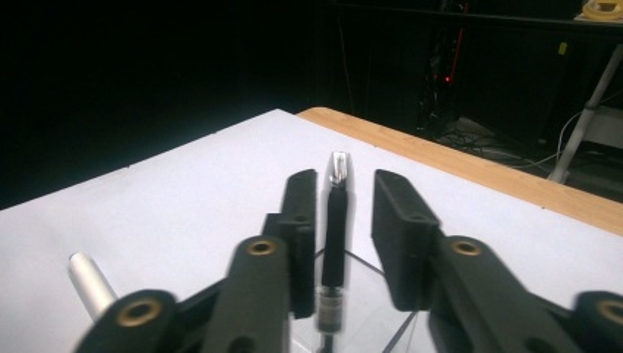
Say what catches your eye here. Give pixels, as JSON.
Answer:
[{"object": "pen", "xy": [335, 221]}]

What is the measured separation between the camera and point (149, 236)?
0.958 feet

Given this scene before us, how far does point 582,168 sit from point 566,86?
1.821ft

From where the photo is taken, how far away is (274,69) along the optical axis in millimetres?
1134

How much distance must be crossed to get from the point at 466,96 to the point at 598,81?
2.061 ft

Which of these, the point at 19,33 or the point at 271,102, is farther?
the point at 271,102

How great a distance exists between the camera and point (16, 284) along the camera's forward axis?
24.6 centimetres

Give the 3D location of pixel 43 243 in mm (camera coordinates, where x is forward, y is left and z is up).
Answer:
(284, 240, -59)

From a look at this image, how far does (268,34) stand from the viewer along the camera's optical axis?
3.509 ft

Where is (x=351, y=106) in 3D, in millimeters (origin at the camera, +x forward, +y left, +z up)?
(1490, -191, 330)

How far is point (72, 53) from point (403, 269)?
840 mm

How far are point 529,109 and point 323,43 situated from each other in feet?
3.291

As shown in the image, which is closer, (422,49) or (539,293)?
(539,293)

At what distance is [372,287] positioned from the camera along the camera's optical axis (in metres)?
0.116

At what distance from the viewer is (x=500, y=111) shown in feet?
5.233

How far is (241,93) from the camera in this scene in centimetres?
105.6

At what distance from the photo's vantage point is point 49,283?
0.247 metres

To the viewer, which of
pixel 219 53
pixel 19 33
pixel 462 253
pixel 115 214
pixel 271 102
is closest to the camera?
pixel 462 253
